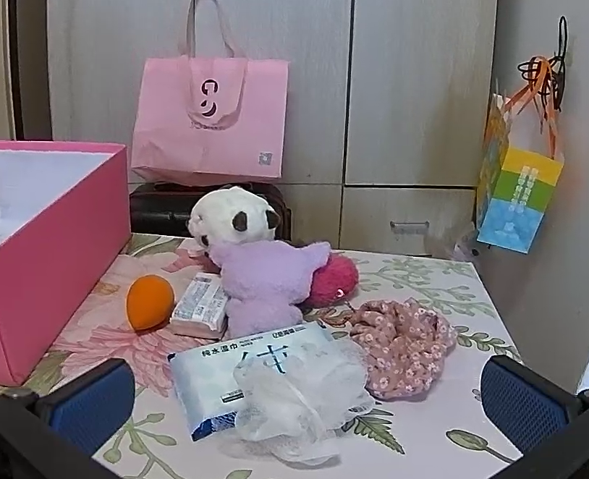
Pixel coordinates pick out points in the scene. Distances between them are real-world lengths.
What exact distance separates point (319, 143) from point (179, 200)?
355 mm

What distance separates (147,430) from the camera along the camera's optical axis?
0.329m

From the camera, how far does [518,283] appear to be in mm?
1032

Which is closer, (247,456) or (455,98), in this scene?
(247,456)

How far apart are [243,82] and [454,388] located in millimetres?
848

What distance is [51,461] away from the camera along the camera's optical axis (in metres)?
0.064

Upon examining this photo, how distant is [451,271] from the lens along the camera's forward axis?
571mm

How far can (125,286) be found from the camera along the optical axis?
50.3 centimetres

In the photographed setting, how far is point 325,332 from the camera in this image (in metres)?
0.415

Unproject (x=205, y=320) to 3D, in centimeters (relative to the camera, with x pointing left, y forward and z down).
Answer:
(7.1, 42.2, 6.5)

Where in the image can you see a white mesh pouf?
(297, 404)

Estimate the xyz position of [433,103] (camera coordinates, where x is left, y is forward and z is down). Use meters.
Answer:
(-0.325, 1.207, -0.318)

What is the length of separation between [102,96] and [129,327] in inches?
34.26

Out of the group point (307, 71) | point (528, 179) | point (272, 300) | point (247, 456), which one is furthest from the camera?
point (307, 71)

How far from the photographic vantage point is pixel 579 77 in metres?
0.794

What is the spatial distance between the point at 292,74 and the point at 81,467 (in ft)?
3.833

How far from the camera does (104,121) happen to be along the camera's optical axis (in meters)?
1.173

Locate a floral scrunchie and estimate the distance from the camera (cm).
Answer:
[402, 336], 39.5 cm

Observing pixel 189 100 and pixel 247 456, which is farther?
pixel 189 100
